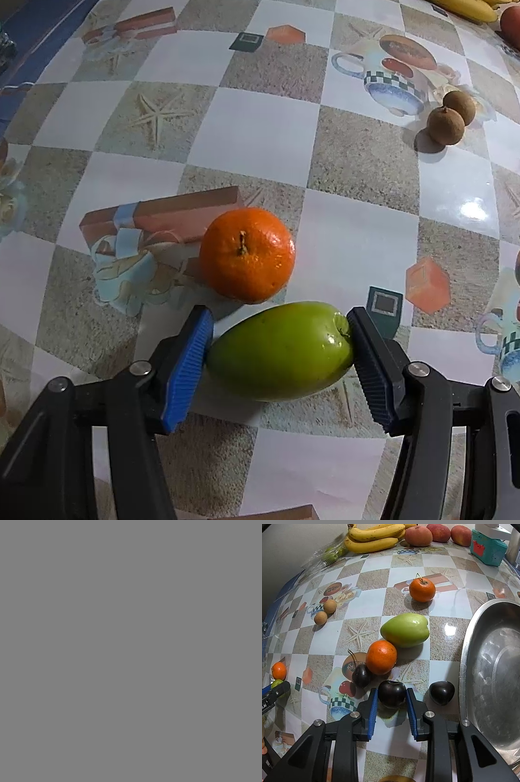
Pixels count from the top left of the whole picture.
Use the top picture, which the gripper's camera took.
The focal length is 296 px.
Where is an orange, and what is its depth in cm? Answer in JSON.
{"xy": [247, 260], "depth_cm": 11.1}
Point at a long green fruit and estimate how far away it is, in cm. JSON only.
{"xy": [280, 357], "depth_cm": 9.3}
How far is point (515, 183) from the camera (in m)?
0.171
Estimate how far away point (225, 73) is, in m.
0.178
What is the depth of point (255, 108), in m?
0.170
